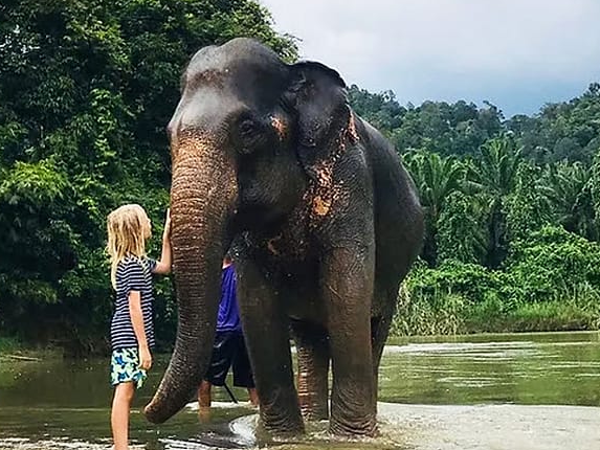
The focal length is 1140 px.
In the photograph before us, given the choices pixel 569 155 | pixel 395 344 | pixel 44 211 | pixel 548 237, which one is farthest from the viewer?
pixel 569 155

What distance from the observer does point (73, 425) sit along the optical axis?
6848mm

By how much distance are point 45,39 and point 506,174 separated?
32.9m

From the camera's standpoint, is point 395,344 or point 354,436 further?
point 395,344

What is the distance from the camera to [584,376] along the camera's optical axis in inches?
441

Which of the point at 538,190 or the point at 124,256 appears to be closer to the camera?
the point at 124,256

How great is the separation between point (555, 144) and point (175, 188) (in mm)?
76207

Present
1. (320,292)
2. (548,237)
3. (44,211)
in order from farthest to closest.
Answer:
(548,237), (44,211), (320,292)

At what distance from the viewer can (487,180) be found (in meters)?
50.9

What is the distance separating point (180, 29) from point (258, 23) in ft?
11.3

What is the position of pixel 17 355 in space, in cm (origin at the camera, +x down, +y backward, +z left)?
(205, -1788, 445)

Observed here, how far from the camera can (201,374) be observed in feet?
16.2

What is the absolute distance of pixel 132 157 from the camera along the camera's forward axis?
21.1 m

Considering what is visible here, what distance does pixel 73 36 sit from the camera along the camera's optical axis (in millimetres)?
19937

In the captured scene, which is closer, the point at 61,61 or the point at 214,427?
the point at 214,427

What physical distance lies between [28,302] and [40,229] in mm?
1382

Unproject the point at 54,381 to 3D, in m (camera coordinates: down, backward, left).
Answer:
(1.73, -12.55, 2.71)

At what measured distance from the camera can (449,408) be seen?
7661mm

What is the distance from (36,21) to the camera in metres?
20.1

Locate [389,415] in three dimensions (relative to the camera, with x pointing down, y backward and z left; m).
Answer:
(1.24, -7.39, -0.58)

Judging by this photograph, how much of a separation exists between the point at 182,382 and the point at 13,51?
1600 cm

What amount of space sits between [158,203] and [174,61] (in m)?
3.39

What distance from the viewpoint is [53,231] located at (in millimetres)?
18084
